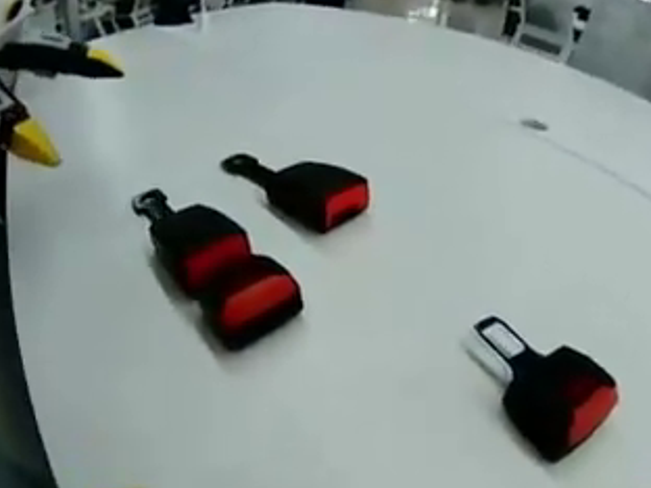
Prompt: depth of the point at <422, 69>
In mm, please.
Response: 726 millimetres

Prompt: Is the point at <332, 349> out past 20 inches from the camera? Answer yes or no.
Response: no

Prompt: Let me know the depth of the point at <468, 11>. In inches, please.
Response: 172.8 inches

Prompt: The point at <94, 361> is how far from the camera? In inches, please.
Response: 8.9 inches

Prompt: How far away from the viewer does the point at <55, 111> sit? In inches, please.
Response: 25.3 inches

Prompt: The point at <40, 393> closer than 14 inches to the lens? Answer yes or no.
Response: yes

